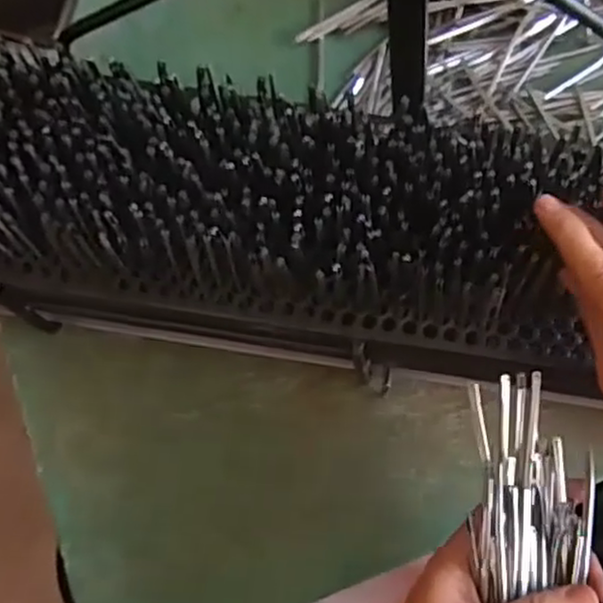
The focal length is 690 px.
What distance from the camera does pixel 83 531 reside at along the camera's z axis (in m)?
0.451

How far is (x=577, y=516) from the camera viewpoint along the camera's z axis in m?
0.303

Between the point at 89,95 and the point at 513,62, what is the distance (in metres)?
0.300

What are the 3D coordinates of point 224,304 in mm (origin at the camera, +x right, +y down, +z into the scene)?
(-41, 4, 412)

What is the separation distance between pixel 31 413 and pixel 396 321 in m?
0.261

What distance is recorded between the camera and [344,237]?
366 mm

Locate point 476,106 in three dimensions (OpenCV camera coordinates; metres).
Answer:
(0.134, -0.143, 0.519)

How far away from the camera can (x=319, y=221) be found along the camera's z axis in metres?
0.369

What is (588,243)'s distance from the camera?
301 mm

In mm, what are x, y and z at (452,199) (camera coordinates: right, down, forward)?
(82, -52, 362)

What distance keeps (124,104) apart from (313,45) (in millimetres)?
210

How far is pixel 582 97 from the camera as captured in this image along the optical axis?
505mm

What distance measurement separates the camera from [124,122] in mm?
409

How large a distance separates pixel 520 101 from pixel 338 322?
24.7 centimetres

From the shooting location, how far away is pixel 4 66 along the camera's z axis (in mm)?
439

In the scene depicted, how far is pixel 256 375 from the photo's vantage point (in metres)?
0.477
